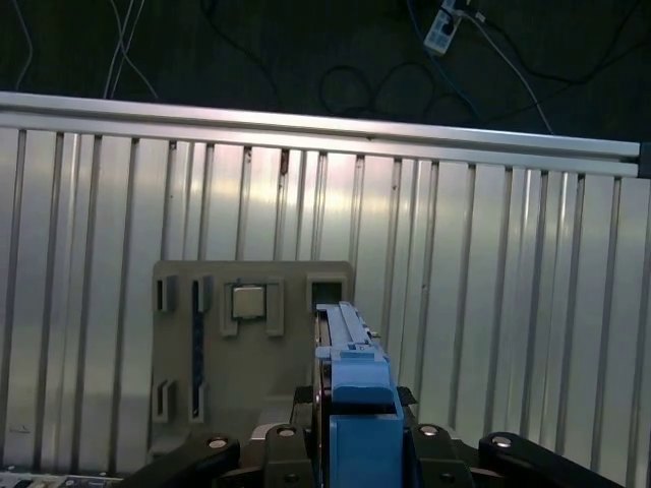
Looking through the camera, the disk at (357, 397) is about 121 mm away.
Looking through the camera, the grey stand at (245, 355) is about 418 mm away.
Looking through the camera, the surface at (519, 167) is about 430 mm away.
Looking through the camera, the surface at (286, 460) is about 97 mm away.
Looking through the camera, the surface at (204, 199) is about 430 mm away.
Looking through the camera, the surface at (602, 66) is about 1283 mm away.
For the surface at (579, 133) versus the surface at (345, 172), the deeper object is the surface at (579, 133).
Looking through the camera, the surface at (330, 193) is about 428 mm away.
